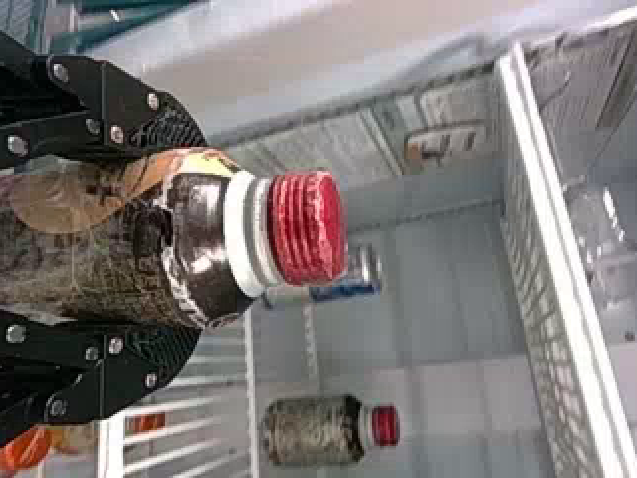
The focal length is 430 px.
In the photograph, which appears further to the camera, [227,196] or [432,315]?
[432,315]

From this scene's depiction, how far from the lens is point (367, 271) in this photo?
1.404 feet

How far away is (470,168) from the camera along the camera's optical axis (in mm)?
434

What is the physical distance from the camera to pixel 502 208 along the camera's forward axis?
52.4 centimetres

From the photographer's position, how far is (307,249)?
122mm

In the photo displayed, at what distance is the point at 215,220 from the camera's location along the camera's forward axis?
5.04 inches

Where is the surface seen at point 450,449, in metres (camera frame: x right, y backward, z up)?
(0.161, -0.515, -0.256)

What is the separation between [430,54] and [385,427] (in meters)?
0.316

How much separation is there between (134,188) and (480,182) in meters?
0.412

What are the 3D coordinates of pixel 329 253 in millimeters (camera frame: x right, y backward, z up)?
(3, -122, -4)

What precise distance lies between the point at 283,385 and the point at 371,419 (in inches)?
6.11

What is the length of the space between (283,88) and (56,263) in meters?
0.204

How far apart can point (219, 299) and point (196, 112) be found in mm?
224

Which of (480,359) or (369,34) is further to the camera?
(480,359)

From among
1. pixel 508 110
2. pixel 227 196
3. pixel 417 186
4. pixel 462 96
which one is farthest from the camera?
pixel 417 186

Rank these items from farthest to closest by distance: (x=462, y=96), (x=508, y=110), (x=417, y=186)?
(x=417, y=186)
(x=462, y=96)
(x=508, y=110)

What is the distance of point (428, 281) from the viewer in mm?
570

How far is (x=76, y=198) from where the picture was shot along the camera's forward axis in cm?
14.5

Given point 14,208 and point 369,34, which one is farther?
point 369,34

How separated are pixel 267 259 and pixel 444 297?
1.548 feet

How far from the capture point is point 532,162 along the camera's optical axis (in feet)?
0.722

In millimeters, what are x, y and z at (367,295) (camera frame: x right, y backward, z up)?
(68, -598, -79)

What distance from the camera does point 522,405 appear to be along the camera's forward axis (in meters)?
0.479
